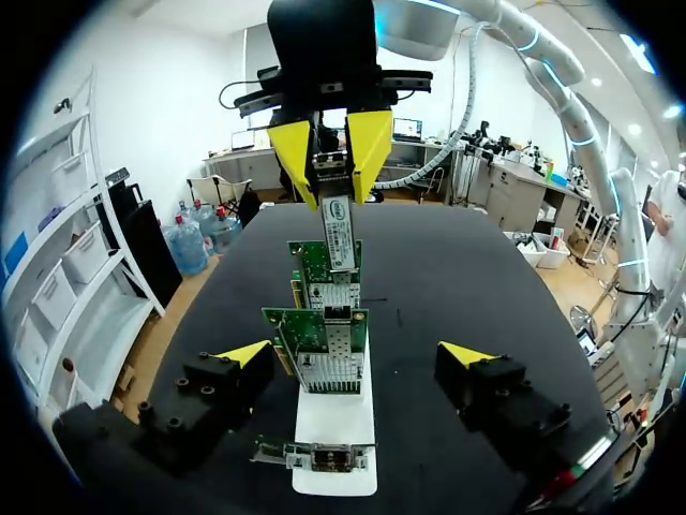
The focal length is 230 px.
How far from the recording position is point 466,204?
2.255 metres

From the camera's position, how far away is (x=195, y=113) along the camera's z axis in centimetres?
162.3

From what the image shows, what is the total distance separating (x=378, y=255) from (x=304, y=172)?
33.0 centimetres

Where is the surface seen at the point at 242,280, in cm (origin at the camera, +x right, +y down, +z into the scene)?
(-19.9, 3.2, 37.0)

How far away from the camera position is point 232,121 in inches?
92.81

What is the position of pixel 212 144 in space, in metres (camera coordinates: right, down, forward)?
(-1.742, -1.462, 2.110)

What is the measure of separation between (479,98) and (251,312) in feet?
10.762

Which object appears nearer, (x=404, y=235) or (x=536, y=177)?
(x=404, y=235)

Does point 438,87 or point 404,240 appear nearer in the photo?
point 404,240

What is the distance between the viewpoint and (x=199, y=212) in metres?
1.562

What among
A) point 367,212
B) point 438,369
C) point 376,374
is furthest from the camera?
point 367,212

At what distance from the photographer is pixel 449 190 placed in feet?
7.994

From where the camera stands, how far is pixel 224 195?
1772mm

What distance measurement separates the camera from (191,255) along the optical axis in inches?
56.54

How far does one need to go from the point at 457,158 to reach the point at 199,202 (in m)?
2.687

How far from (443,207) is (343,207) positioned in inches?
23.43

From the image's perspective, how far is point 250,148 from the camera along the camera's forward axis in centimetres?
214.9

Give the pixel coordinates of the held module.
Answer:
(338, 231)
